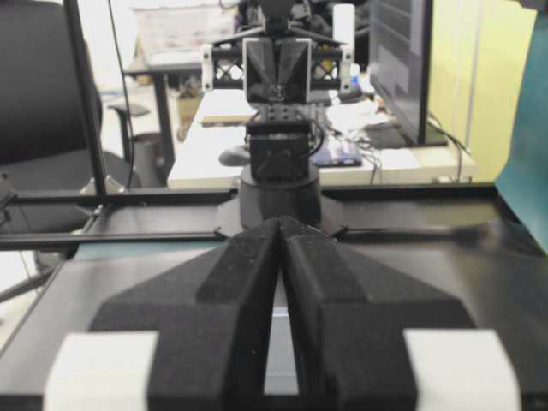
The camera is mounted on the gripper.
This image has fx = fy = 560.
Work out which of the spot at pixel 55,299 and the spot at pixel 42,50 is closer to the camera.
The spot at pixel 55,299

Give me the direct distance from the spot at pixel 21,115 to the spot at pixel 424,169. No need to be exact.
Approx. 1.11 metres

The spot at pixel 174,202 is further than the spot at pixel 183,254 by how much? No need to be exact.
Approx. 0.16 metres

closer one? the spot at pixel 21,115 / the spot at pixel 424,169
The spot at pixel 424,169

